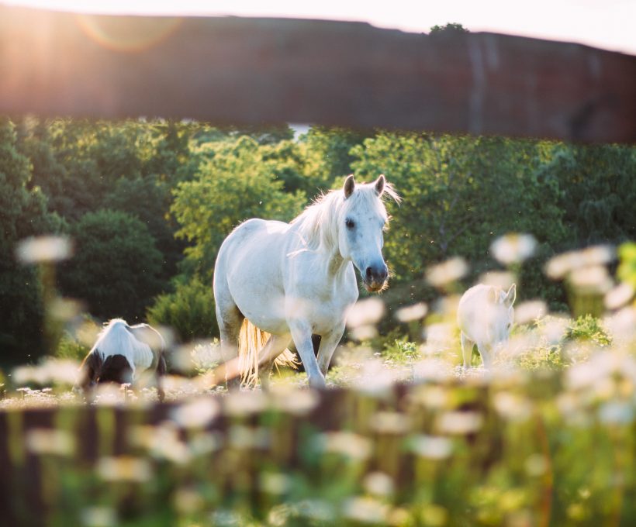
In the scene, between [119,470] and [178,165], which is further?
[178,165]

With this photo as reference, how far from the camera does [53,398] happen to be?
919cm

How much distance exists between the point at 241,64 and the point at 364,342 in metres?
16.8

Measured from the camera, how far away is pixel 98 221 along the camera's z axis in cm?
3347

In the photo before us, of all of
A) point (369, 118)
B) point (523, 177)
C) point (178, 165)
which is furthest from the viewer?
point (178, 165)

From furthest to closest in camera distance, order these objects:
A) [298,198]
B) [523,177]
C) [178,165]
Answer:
[178,165] → [298,198] → [523,177]

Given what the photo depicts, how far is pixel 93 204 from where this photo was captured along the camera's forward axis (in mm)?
37125

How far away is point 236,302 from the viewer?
26.6 feet

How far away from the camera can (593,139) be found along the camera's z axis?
1.81 meters

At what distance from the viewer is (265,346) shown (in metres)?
8.30

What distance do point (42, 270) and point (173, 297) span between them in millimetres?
10072

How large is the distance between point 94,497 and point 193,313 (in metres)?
18.8

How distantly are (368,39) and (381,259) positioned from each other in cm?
386

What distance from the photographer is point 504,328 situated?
35.2 feet

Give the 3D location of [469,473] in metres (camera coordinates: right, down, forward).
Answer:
(0.27, 0.38, 1.47)

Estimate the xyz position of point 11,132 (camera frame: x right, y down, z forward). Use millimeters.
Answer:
(-10995, -4684, 29328)

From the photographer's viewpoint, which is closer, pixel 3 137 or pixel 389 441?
pixel 389 441

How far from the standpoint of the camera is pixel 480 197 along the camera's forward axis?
2412 centimetres

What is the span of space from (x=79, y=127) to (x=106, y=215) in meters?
4.29

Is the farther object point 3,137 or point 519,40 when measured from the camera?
point 3,137

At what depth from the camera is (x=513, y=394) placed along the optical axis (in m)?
1.53

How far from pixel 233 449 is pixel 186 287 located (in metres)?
19.1

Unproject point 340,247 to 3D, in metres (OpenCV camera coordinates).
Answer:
(0.16, -0.11, 5.86)
